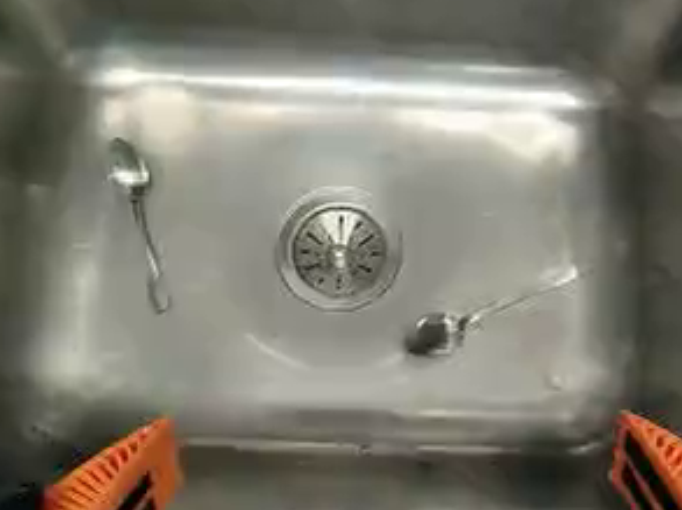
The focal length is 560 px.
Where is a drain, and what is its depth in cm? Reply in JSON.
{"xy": [336, 255], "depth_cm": 49.1}
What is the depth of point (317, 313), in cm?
47.6
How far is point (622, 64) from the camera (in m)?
0.47
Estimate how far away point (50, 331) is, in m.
0.45
